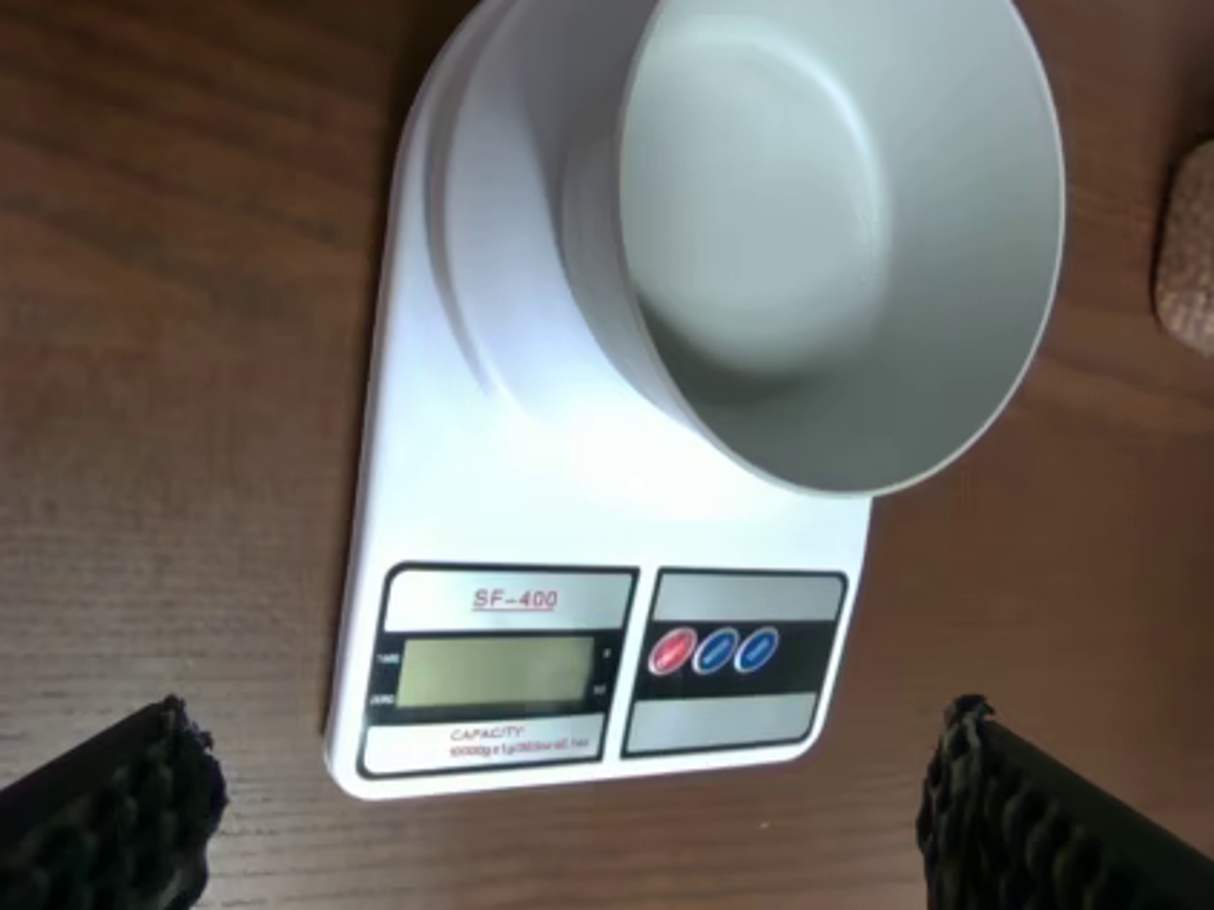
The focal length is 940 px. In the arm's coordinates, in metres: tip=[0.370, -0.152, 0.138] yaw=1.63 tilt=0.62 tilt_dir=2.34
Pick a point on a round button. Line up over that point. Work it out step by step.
Round button: pixel (716, 653)
Going straight down, the gripper lands at: (281, 543)
Gap right in the image ≈ 0.115 m
Gap up in the image ≈ -0.037 m
Image right, in the arm's axes = (cos(yaw), sin(yaw)) = (cos(1.63), sin(1.63)) = (-0.059, 0.998)
Image up, in the arm's axes = (-sin(yaw), cos(yaw)) = (-0.998, -0.059)
Move = gap right × image right + gap up × image up = 0.115 × (-0.059, 0.998) + (-0.037) × (-0.998, -0.059) = (0.030, 0.117) m
New position = tip + move = (0.370, -0.152) + (0.030, 0.117) = (0.400, -0.035) m
Distance to move = √(0.030² + 0.117²) = 0.121 m
Lined up already (within 0.02 m)? 0.121 ≥ 0.02, so no
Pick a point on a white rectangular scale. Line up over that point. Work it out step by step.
White rectangular scale: pixel (601, 595)
Going straight down, the gripper lands at: (281, 543)
Gap right in the image ≈ 0.076 m
Gap up in the image ≈ -0.016 m
Image right, in the arm's axes = (cos(yaw), sin(yaw)) = (cos(1.63), sin(1.63)) = (-0.059, 0.998)
Image up, in the arm's axes = (-sin(yaw), cos(yaw)) = (-0.998, -0.059)
Move = gap right × image right + gap up × image up = 0.076 × (-0.059, 0.998) + (-0.016) × (-0.998, -0.059) = (0.011, 0.077) m
New position = tip + move = (0.370, -0.152) + (0.011, 0.077) = (0.381, -0.075) m
Distance to move = √(0.011² + 0.077²) = 0.078 m
Lined up already (within 0.02 m)? 0.078 ≥ 0.02, so no
